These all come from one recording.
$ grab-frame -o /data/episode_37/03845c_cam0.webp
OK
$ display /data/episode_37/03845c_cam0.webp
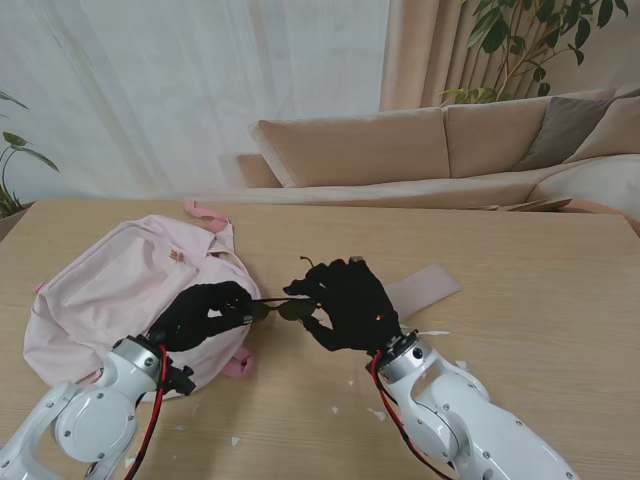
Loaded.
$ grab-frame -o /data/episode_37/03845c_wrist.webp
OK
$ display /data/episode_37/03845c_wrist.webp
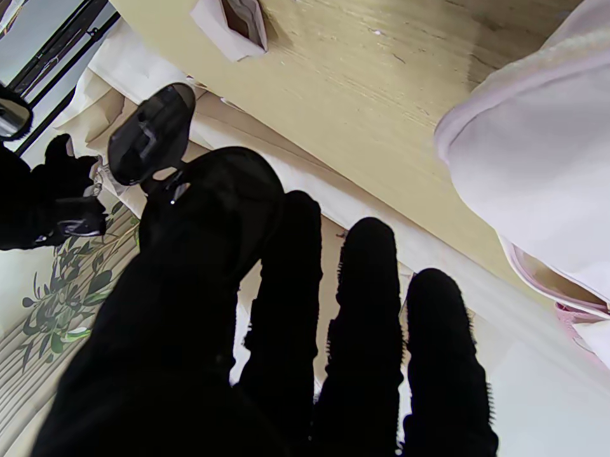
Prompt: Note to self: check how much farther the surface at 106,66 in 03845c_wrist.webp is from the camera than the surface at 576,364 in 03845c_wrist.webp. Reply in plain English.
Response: Around 573 mm deeper.

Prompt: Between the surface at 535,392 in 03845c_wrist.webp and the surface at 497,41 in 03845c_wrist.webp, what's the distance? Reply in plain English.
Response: Around 407 mm, point to point.

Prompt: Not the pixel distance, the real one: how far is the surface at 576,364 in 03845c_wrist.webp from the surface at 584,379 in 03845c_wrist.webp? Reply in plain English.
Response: They're about 17 mm apart.

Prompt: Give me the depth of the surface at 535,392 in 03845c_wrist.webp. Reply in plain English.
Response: The surface at 535,392 in 03845c_wrist.webp sits about 434 mm away.

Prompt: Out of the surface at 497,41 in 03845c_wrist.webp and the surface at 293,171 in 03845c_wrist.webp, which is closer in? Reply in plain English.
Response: The surface at 497,41 in 03845c_wrist.webp.

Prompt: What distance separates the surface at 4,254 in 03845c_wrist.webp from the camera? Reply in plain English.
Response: Roughly 692 mm.

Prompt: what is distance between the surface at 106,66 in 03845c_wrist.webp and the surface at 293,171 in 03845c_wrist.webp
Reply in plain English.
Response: About 796 mm apart.

